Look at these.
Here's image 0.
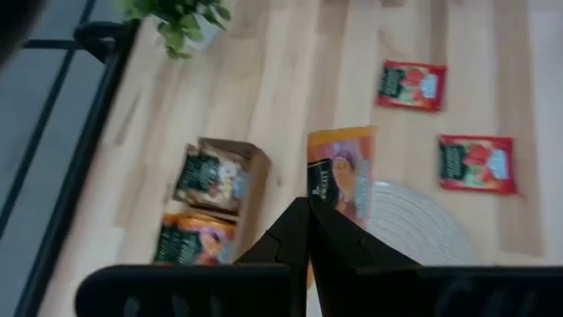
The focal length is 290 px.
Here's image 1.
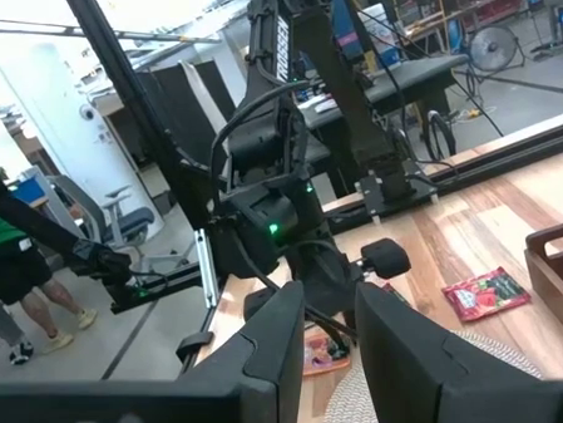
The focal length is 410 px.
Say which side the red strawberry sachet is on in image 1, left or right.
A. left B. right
B
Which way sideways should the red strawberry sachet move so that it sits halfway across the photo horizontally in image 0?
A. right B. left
B
